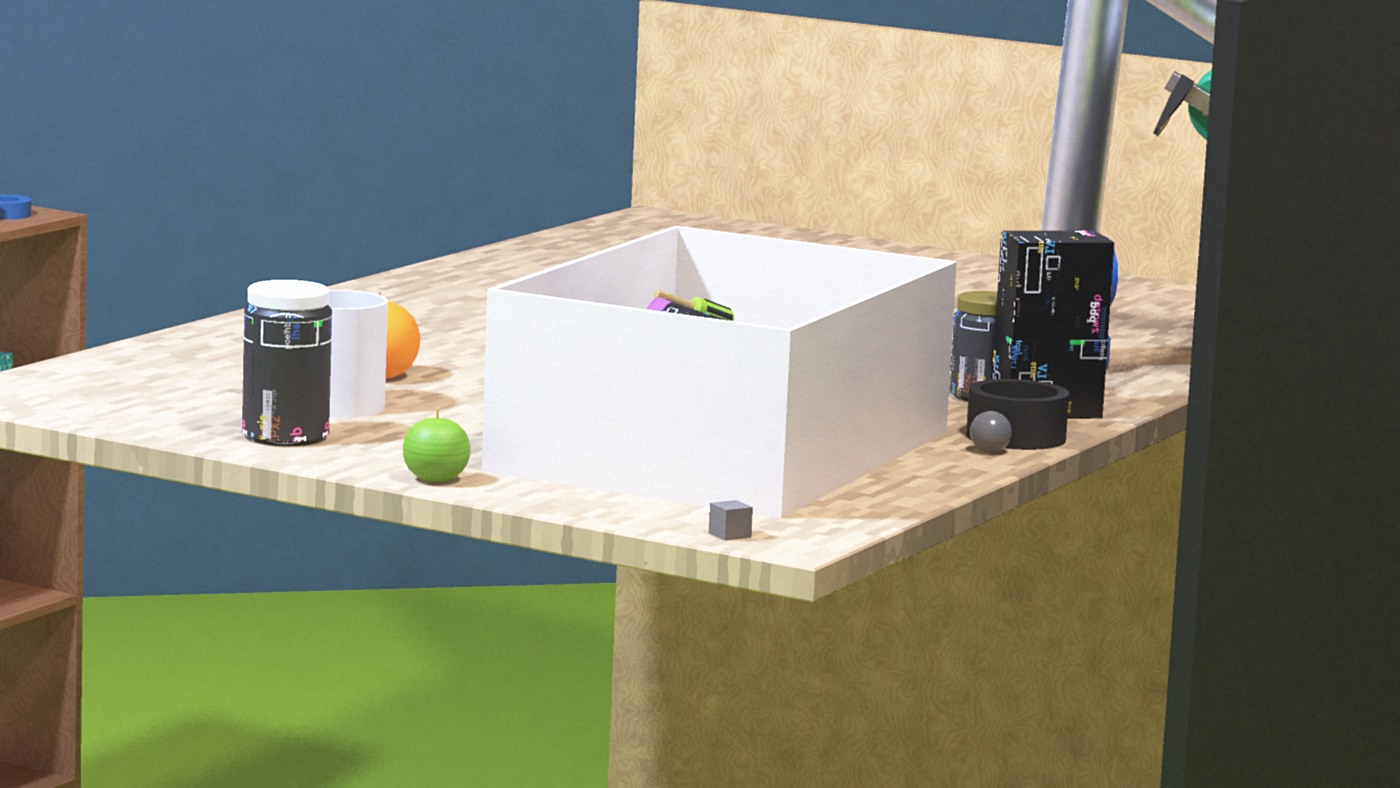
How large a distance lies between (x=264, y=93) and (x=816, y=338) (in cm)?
293.7

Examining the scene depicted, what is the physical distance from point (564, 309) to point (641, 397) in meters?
0.11

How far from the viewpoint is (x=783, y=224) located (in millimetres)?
5022

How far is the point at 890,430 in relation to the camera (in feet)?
12.50

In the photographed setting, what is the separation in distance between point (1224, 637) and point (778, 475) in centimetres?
46.7

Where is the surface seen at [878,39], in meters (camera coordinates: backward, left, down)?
(-4.914, -0.216, -0.430)

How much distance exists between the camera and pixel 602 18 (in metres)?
6.52

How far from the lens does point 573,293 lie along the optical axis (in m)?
3.83

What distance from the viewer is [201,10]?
635.4 centimetres

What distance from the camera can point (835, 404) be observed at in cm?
367.5

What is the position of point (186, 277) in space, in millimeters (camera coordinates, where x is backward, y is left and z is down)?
(-6443, 816, -185)

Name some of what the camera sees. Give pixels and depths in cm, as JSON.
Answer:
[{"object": "ball", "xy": [990, 432], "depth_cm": 385.2}, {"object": "box", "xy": [1055, 313], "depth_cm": 400.4}]

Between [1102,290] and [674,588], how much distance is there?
51.41 inches

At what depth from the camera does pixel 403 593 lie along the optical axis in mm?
6622

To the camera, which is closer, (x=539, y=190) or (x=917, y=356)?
(x=917, y=356)

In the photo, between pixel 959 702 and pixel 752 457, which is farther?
pixel 959 702

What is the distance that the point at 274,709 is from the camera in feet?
19.60

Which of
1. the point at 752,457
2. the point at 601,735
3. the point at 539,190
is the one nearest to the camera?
the point at 752,457
